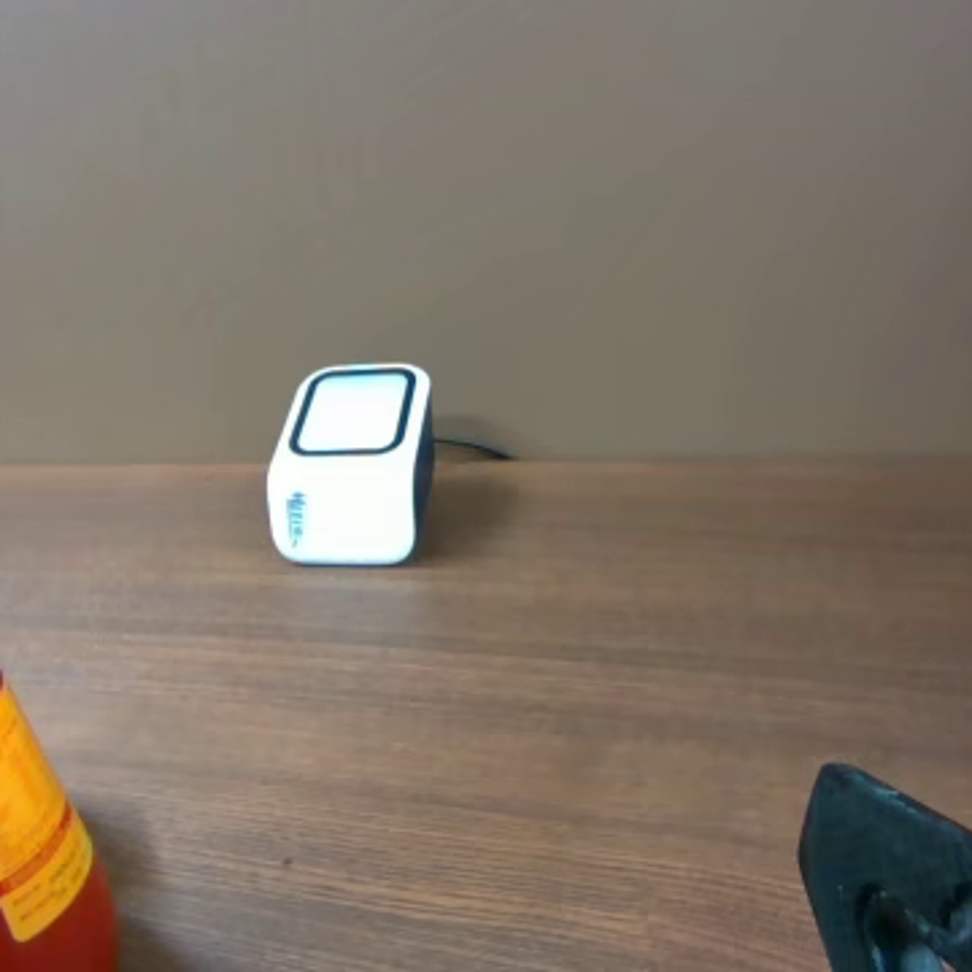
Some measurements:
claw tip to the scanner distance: 41.8 cm
